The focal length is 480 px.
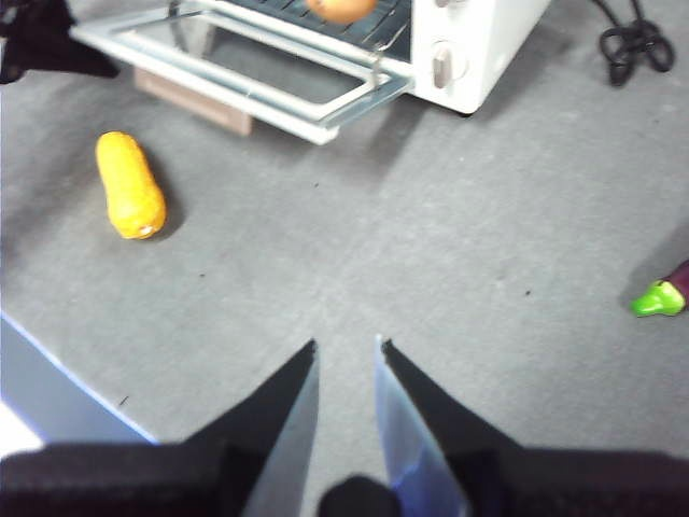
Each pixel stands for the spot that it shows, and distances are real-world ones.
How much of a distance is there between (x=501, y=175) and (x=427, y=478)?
40.6 centimetres

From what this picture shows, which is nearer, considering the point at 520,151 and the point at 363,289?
the point at 363,289

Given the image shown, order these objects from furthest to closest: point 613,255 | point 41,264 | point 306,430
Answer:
point 41,264
point 613,255
point 306,430

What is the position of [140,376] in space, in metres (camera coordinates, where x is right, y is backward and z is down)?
(-0.165, -0.379, 0.093)

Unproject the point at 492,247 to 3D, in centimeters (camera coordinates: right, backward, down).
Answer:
(12.0, -41.7, -0.8)

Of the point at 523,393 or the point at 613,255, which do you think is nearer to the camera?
the point at 523,393

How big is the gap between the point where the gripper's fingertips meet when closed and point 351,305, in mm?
266

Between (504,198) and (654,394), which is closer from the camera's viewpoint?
(654,394)

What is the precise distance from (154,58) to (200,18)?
18.7cm

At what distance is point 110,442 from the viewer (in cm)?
35.5

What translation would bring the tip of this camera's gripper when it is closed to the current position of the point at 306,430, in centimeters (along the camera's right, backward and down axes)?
(-1.1, 1.8, 1.5)

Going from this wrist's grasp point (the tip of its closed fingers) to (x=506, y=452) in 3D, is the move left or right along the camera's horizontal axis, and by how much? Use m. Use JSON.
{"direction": "right", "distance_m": 0.019}

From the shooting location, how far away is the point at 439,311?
391mm

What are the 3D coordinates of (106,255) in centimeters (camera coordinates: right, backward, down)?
(-22.1, -43.6, -0.1)

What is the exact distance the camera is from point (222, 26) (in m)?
0.559

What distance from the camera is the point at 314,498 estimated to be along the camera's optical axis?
32.9 centimetres

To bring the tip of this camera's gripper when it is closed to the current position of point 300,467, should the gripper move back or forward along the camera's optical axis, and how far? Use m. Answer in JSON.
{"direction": "back", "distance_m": 0.027}

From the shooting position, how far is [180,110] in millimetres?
525

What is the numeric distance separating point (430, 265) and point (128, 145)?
303 mm

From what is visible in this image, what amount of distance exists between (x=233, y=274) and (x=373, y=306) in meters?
0.125

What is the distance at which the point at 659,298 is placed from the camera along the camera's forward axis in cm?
36.5

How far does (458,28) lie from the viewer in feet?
1.287

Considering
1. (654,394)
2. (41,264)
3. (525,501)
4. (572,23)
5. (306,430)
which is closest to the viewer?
(525,501)

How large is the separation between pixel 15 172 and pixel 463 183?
44.7cm

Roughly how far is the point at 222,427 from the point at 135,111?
0.527m

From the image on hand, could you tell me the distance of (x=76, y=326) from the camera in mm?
403

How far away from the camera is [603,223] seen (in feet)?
1.384
